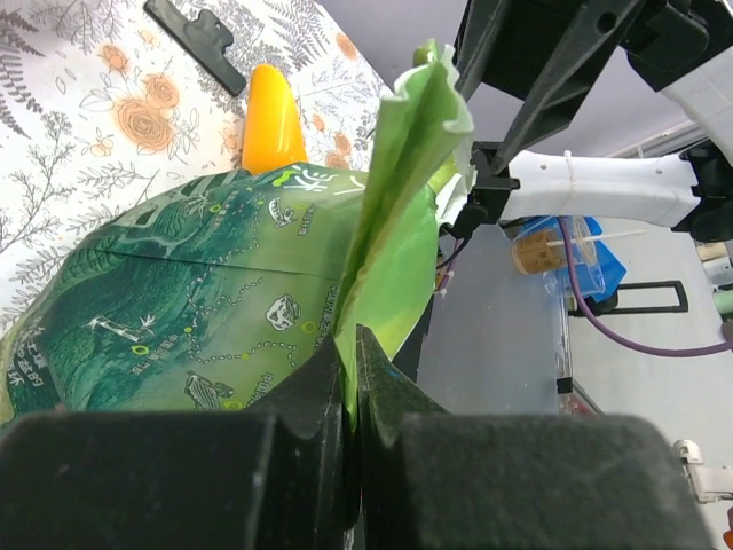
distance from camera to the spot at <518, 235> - 85 cm
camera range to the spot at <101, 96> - 32 cm
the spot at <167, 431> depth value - 3 cm
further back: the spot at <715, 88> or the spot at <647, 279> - the spot at <647, 279>
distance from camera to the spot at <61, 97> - 30 cm
